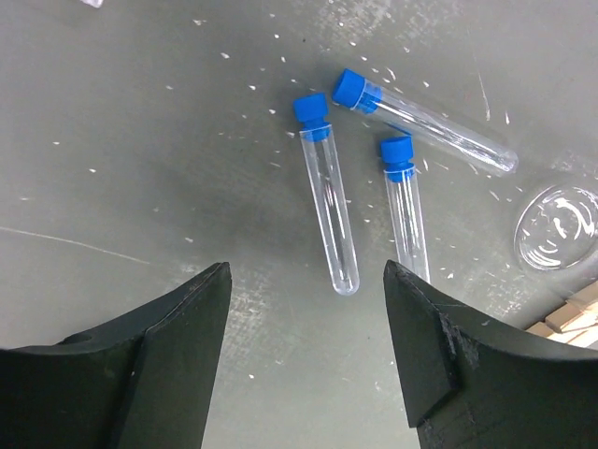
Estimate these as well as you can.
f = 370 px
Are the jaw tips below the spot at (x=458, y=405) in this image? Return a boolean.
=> False.
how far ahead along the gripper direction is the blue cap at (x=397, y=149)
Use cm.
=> 3.7 cm or so.
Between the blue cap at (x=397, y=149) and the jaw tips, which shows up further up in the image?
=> The blue cap at (x=397, y=149) is further up in the image.
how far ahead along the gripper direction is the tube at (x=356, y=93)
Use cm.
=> 4.7 cm or so.
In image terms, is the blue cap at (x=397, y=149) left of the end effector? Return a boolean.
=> False
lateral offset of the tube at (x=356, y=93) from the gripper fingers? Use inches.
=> 0.7 in to the right, more or less.
